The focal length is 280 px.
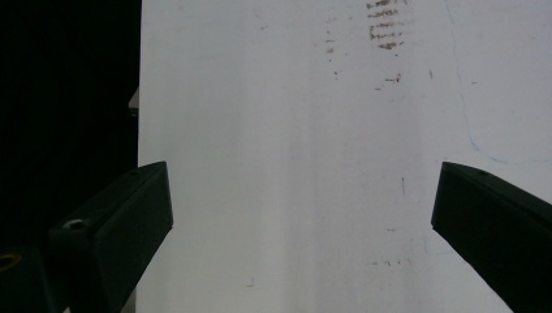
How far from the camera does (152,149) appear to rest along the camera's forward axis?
0.261 m

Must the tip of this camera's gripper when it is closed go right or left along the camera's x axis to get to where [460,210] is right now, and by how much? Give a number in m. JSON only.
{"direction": "right", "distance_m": 0.047}

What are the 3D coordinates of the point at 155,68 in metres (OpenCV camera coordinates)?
(-0.116, -0.084, 0.272)

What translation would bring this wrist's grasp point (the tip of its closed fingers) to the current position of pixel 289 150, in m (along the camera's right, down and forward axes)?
(0.004, -0.011, 0.143)

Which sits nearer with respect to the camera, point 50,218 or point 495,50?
point 495,50

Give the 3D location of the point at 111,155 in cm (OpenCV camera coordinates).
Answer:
(-24.1, 0.0, 41.3)

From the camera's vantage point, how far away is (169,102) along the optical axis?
0.875 feet

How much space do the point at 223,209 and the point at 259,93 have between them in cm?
11.1

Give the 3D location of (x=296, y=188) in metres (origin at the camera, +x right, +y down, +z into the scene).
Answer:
(0.018, 0.028, 0.250)

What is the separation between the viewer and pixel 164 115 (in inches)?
10.43

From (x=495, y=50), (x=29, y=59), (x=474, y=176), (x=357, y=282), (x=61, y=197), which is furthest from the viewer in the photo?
(x=61, y=197)

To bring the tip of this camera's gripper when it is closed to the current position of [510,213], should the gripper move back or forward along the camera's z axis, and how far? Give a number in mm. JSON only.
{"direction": "back", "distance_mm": 44}

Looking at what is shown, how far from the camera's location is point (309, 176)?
0.823ft

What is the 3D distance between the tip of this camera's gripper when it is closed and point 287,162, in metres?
0.141

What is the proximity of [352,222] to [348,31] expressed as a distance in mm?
177

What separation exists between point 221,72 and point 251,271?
0.183m

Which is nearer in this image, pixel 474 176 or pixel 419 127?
pixel 474 176

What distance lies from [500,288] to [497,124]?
234mm

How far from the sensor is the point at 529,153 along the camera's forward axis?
24.5 cm

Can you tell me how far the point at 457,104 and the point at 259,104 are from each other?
0.179 m

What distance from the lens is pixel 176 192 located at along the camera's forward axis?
0.835ft

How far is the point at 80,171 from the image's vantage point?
0.389 metres

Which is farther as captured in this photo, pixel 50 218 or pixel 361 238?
pixel 50 218

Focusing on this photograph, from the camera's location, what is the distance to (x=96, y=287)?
0.198 ft

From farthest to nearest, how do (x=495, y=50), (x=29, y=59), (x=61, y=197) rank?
1. (x=61, y=197)
2. (x=29, y=59)
3. (x=495, y=50)

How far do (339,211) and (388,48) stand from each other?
15.9cm

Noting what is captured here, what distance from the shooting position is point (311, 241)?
0.796 feet
